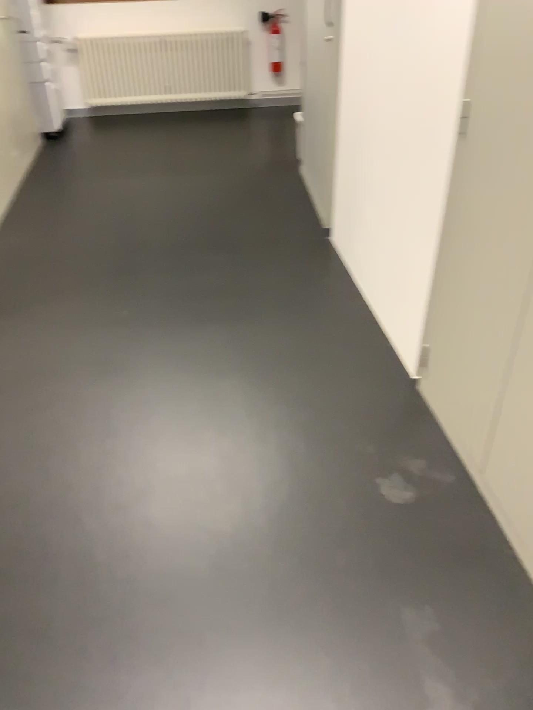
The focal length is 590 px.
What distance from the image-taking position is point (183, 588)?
4.99ft

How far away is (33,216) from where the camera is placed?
12.0 feet

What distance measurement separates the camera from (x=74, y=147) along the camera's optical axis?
16.0 ft

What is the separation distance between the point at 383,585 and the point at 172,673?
0.56m

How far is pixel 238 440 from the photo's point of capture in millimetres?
1965

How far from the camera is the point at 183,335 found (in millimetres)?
2508

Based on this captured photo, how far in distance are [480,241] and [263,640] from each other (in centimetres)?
119

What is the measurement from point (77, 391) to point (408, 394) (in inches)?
48.0

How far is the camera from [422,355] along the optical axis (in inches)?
88.2

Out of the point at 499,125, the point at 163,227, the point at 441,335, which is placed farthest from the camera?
the point at 163,227

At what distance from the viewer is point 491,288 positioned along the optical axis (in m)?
1.62

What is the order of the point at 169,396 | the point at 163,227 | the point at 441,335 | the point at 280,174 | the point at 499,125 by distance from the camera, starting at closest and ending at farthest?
the point at 499,125
the point at 441,335
the point at 169,396
the point at 163,227
the point at 280,174

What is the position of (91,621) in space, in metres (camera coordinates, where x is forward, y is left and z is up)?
(1.45, 0.42, -0.67)

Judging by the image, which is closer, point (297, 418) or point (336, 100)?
point (297, 418)

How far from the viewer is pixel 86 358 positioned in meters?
2.38

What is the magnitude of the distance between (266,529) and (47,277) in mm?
1913

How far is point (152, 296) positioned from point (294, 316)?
685 mm

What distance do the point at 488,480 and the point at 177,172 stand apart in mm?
3280

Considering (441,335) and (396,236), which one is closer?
(441,335)

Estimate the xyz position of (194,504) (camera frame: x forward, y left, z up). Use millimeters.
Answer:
(1745, 209, -463)

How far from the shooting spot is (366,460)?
1.88 m

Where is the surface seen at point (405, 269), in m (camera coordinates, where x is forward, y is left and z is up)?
(2.32, -0.55, 0.31)

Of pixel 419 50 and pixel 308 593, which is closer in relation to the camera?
pixel 308 593
